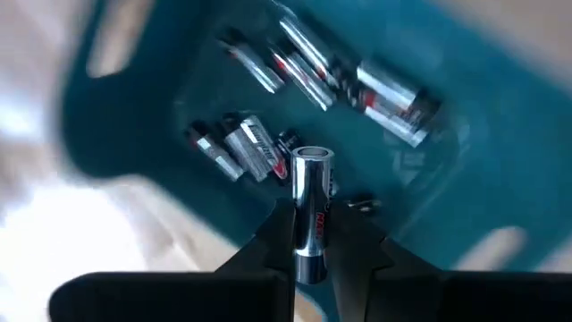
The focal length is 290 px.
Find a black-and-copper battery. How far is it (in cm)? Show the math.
Position in the image: (308, 179)
Edge pixels: (296, 215), (328, 215)
Size in the image = 328 - 296 = 32 px
Actual size ≈ 1.0 cm
Distance from the camera = focal length · actual size / size in the image = 290 · 1.0 / 32 = 9.1 cm
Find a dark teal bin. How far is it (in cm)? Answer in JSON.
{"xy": [483, 180], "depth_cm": 16.5}
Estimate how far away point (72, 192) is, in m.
0.241
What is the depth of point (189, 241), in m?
0.225
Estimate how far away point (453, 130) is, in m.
0.162
